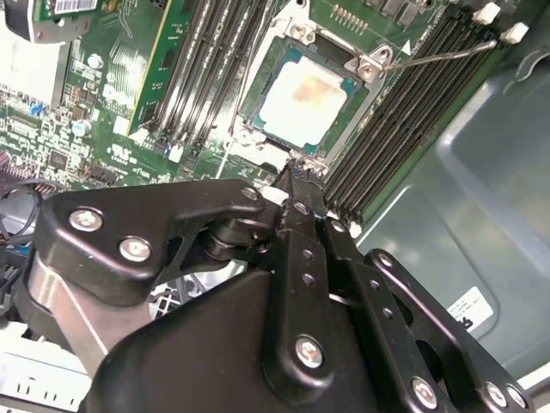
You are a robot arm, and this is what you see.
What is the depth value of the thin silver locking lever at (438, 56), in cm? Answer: About 19cm.
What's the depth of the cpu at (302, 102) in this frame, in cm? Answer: About 20cm.
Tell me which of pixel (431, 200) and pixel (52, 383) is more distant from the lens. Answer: Pixel (52, 383).
